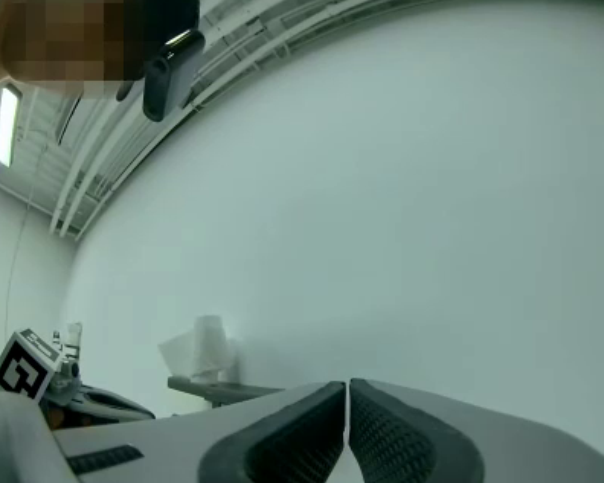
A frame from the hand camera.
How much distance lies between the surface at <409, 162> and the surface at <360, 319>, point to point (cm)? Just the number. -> 30.4
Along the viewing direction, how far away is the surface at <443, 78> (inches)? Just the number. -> 18.1
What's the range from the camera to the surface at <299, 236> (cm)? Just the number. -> 46.4
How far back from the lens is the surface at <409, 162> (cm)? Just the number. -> 40.0
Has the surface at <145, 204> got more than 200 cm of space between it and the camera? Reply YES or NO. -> NO
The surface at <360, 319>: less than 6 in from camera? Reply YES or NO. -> NO
